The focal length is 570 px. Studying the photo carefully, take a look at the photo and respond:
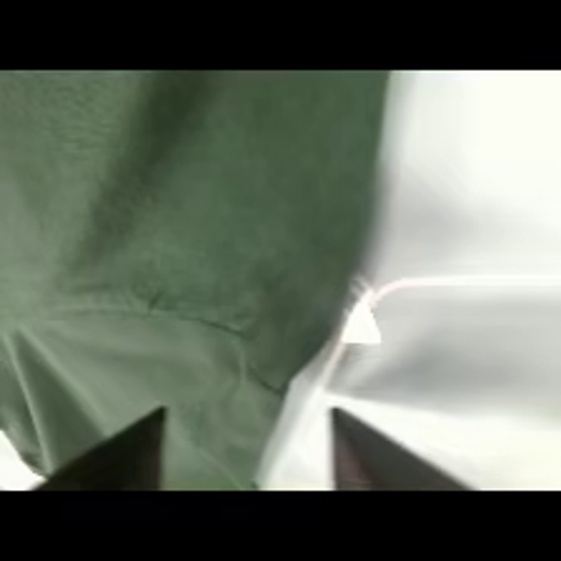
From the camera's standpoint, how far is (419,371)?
15.6 centimetres

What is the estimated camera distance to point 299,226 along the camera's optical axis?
146mm

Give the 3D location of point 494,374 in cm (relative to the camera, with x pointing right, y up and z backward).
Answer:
(6.2, -1.5, -14.3)

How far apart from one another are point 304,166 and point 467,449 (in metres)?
0.092

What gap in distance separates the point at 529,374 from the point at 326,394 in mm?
62

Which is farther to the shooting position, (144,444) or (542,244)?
(144,444)

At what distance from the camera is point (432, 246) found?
0.132 m

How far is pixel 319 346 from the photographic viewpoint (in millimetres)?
168

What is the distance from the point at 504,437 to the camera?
0.497ft

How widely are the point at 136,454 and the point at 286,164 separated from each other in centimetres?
8.5

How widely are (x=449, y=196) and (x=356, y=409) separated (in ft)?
0.260

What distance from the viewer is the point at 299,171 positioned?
0.450ft

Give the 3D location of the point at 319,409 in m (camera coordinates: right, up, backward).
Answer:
(0.025, -0.032, -0.188)

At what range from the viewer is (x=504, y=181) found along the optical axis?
0.377 ft

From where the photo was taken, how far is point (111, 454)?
0.496 feet

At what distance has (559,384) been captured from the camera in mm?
134

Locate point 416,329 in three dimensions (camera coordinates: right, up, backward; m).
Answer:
(0.045, -0.004, -0.148)

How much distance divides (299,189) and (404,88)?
0.034m

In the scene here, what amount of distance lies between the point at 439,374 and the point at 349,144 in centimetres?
6.6
